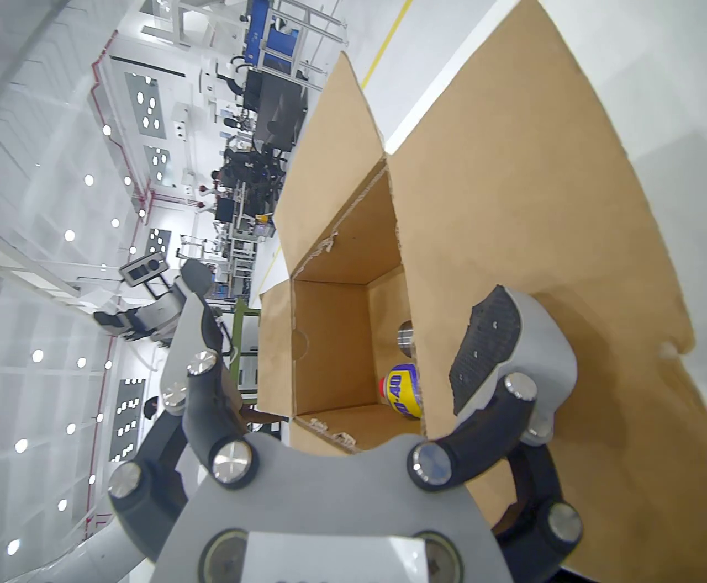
> For this image, determine the depth of the spray can at (404, 386).
A. 0.58 meters
B. 0.36 meters
B.
> Next: the point at (115, 441) or the point at (374, 554), which is closer to the camera?
A. the point at (115, 441)
B. the point at (374, 554)
B.
> Does the camera see the point at (53, 192) from a shorter distance than the point at (443, 375)?
A. Yes
B. No
B.
> What's the distance from my viewpoint to the point at (151, 84)?
A. 4.29 meters
B. 8.03 meters
A.
